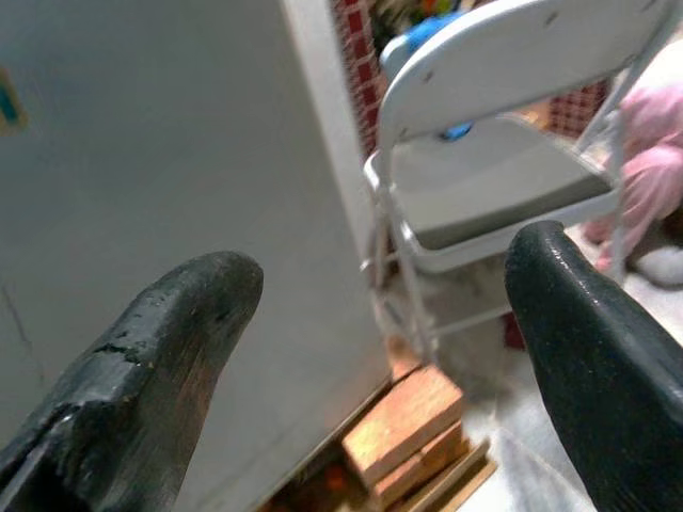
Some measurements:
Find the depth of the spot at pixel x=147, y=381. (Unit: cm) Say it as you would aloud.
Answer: Six centimetres.
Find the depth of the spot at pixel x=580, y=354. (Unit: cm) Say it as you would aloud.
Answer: Seven centimetres.
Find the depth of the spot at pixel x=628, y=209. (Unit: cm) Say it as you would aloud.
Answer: Ninety centimetres.
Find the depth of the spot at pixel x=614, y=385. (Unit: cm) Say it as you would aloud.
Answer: Six centimetres.
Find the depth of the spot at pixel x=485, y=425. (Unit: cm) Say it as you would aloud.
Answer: Eighty-two centimetres.
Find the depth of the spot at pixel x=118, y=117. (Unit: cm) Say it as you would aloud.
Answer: Thirty-two centimetres.
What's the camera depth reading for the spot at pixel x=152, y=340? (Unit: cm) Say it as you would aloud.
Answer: Six centimetres.
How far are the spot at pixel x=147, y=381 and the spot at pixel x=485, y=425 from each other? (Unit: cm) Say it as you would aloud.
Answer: Eighty-eight centimetres.
